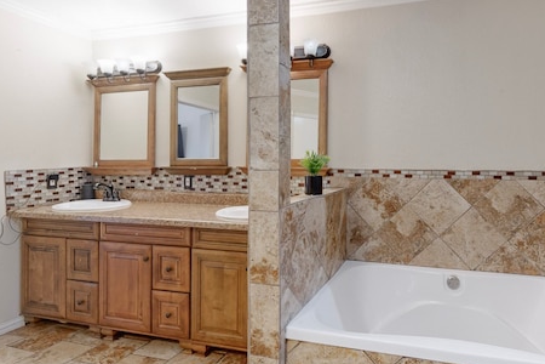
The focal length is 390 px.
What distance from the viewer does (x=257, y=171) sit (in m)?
1.64

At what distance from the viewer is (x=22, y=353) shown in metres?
2.68

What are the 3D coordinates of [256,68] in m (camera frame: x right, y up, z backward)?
(-0.07, 0.48, -1.62)

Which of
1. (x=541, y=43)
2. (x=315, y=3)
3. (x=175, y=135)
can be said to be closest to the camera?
(x=541, y=43)

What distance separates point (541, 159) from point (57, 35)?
3.78 m

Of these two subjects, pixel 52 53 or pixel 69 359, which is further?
pixel 52 53

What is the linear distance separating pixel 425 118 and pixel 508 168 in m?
0.61

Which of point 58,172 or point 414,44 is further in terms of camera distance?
point 58,172

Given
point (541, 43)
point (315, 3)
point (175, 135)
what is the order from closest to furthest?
point (541, 43), point (315, 3), point (175, 135)

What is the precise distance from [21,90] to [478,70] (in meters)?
3.33

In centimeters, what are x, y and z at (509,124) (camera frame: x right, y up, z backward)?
(154, 38, -248)

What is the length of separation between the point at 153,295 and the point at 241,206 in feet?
2.83

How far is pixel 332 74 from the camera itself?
2.86m

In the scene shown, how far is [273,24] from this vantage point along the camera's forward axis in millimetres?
1571

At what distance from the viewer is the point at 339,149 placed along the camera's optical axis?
9.43 ft

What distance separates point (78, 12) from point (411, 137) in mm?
2763

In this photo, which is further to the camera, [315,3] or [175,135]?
[175,135]

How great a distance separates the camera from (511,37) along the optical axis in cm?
245

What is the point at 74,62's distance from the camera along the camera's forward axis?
3.46 metres

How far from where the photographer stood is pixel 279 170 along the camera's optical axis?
161cm

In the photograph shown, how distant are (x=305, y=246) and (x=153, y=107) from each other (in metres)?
2.11

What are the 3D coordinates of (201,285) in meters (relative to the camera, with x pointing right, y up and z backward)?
(-0.45, -0.66, -2.58)

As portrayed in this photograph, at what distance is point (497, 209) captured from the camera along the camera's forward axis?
2538mm
